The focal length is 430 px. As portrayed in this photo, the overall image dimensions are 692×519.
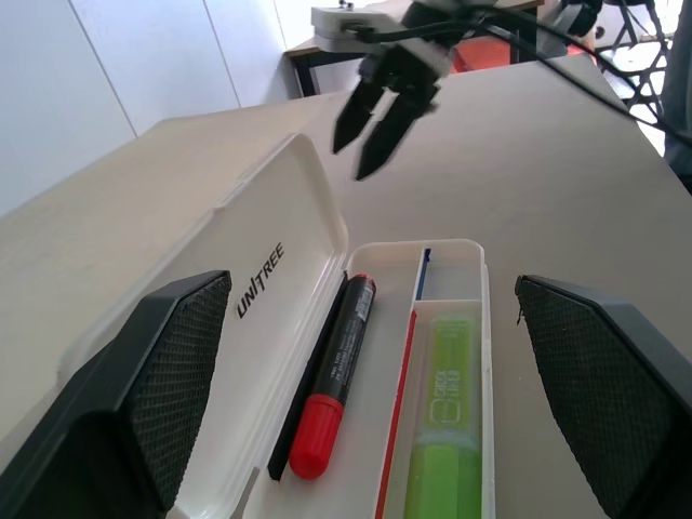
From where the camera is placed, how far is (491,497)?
0.144 m

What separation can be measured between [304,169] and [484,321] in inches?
5.17

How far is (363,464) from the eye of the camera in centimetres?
17.3

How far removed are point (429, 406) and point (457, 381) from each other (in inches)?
0.70

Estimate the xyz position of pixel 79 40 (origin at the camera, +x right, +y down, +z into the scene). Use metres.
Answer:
(-0.421, -0.351, 0.663)

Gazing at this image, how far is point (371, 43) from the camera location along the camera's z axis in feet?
0.884

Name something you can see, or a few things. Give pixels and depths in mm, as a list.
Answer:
- green marker (441, 415): 176 mm
- red marker (334, 374): 199 mm

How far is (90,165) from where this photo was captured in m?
0.677

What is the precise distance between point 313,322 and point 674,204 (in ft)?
0.811

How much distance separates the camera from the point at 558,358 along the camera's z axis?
0.273 feet

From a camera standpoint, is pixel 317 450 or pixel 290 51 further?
pixel 290 51

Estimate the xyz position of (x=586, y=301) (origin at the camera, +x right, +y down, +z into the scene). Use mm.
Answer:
(44, 7, 76)

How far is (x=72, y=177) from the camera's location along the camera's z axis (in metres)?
0.640

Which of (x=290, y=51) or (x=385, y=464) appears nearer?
(x=385, y=464)

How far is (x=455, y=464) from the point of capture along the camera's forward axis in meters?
0.157

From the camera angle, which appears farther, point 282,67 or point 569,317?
point 282,67

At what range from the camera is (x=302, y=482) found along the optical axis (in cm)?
17.2

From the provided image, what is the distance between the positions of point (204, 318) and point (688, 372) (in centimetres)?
8.2
